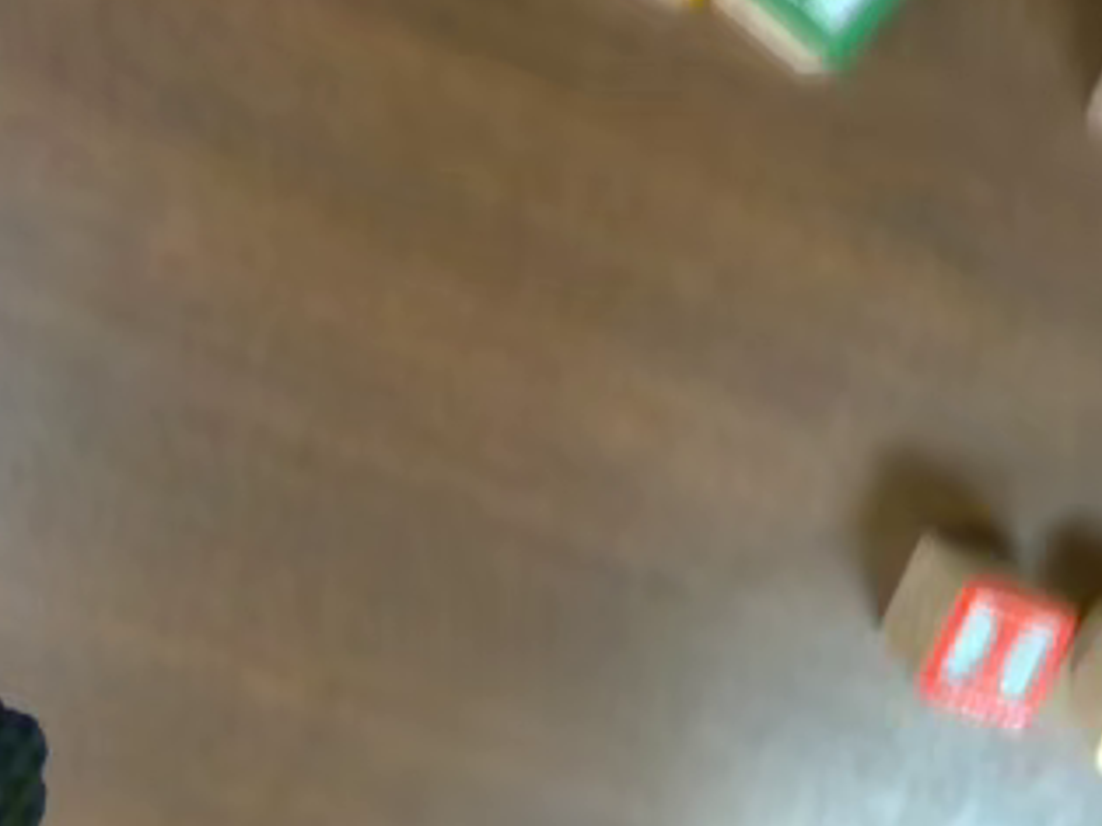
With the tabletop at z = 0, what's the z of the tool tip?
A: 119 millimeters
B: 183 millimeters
B
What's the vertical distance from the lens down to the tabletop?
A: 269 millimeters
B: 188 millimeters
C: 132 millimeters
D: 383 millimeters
A
